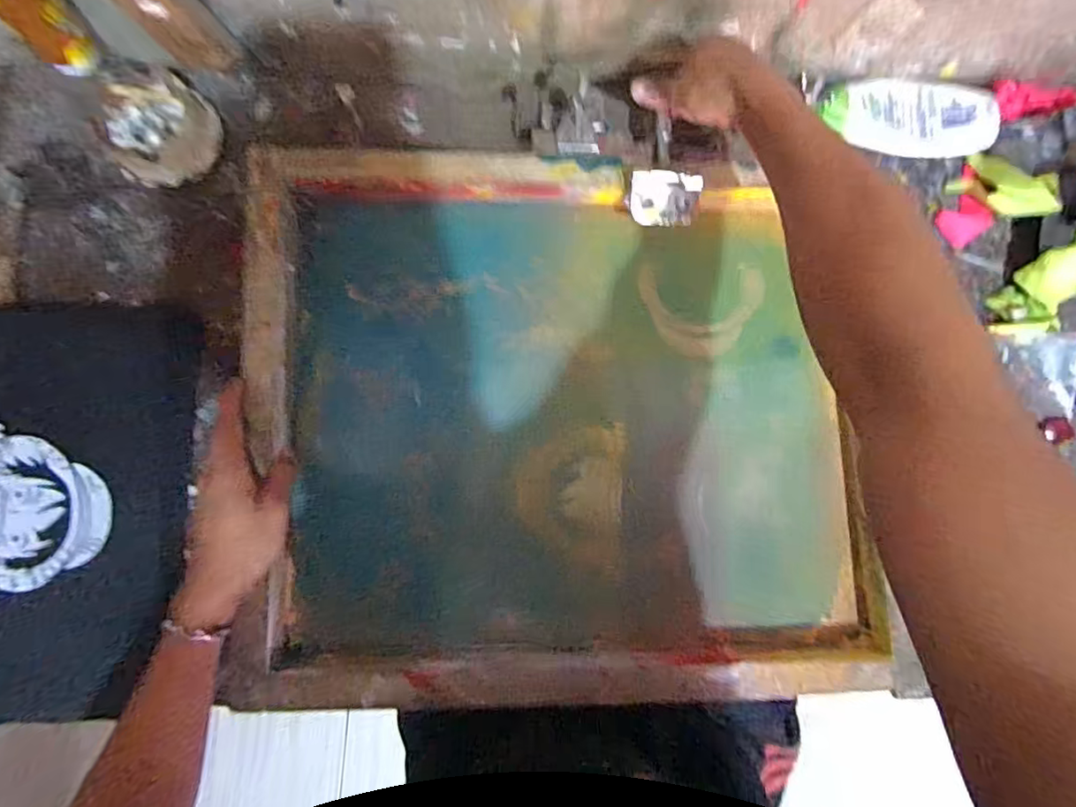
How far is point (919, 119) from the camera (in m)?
0.521
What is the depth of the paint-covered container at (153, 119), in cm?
49.8
